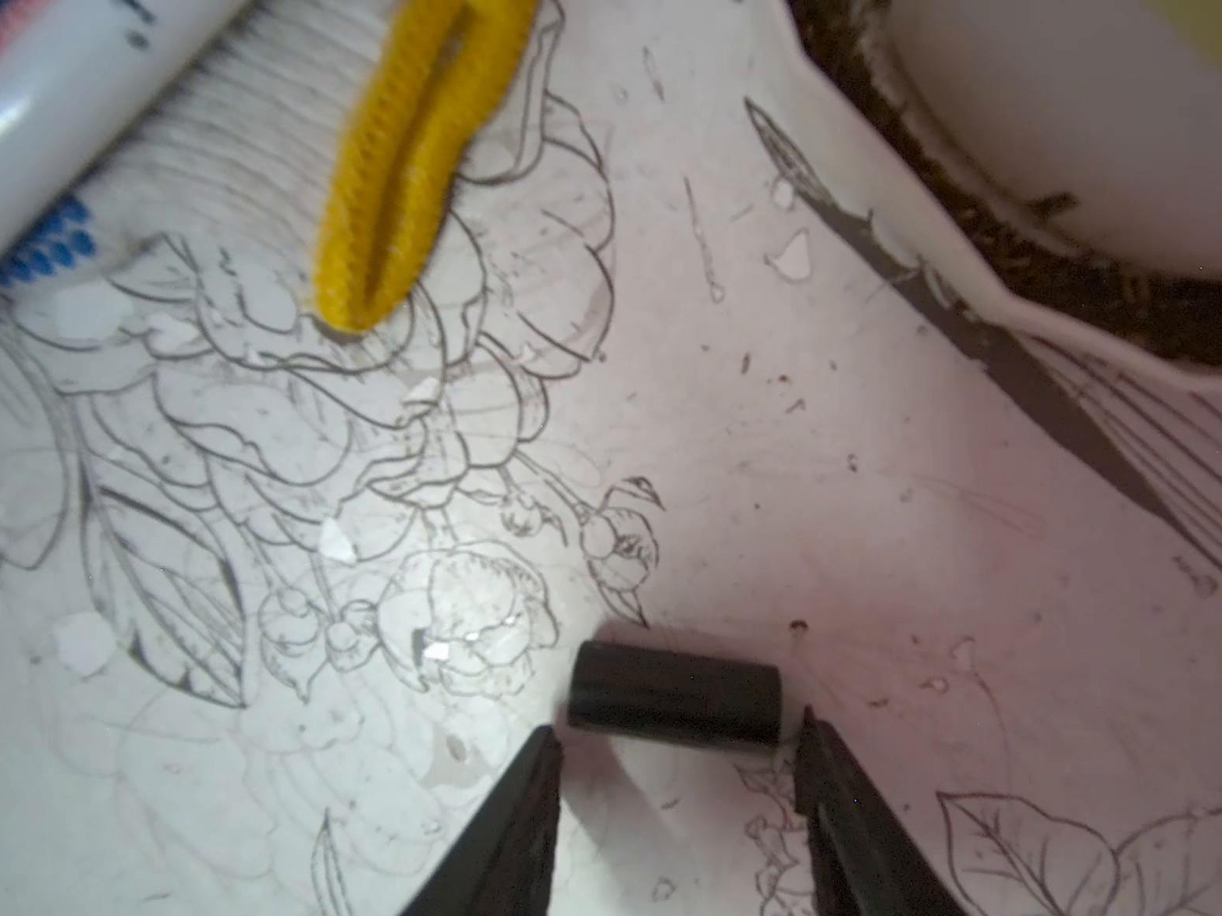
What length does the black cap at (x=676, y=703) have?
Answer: 0.036 meters
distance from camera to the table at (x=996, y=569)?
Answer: 0.092 meters
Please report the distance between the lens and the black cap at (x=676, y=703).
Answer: 0.088 meters
